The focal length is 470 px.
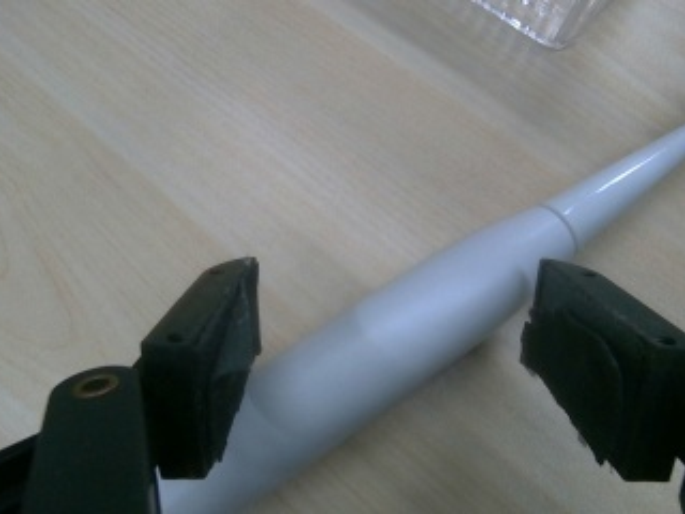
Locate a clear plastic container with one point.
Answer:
(544, 16)

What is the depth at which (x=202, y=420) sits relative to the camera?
0.215ft

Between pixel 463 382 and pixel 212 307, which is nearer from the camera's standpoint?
pixel 212 307

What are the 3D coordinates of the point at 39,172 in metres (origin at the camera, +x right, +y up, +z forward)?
(-0.096, 0.027, 0.148)

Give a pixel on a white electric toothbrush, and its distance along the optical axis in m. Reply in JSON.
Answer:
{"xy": [609, 187], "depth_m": 0.127}

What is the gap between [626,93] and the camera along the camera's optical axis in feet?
0.474

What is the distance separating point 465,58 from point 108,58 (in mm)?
121

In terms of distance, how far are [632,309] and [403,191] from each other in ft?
0.255

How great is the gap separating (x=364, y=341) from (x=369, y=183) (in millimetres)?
52

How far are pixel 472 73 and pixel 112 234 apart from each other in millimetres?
123

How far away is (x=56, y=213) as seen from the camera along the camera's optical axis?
0.144 m

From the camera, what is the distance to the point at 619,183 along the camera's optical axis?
0.417 ft

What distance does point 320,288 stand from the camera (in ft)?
0.433

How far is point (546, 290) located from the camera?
0.292ft

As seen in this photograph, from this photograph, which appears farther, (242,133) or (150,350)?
(242,133)

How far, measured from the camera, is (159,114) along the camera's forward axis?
0.152m

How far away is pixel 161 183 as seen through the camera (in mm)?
145

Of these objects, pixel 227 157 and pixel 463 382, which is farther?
pixel 227 157

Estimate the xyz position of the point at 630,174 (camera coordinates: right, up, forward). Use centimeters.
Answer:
(8.1, 2.3, 12.8)
